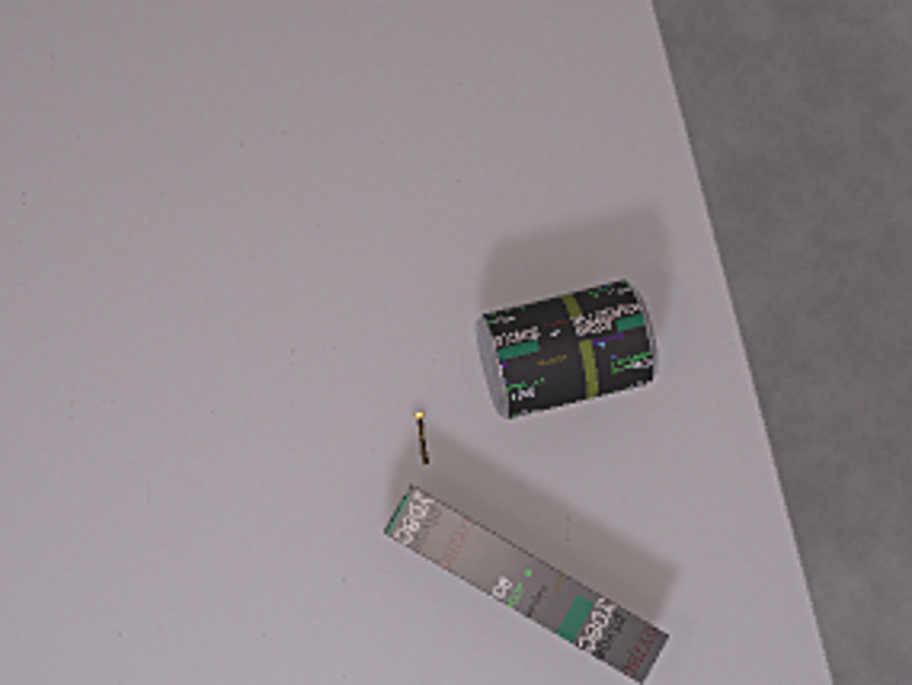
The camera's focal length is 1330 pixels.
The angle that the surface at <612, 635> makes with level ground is 0 degrees.
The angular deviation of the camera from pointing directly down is 7 degrees.
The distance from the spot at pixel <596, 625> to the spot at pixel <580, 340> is 0.190 meters.
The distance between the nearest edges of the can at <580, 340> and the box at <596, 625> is 0.072 meters.
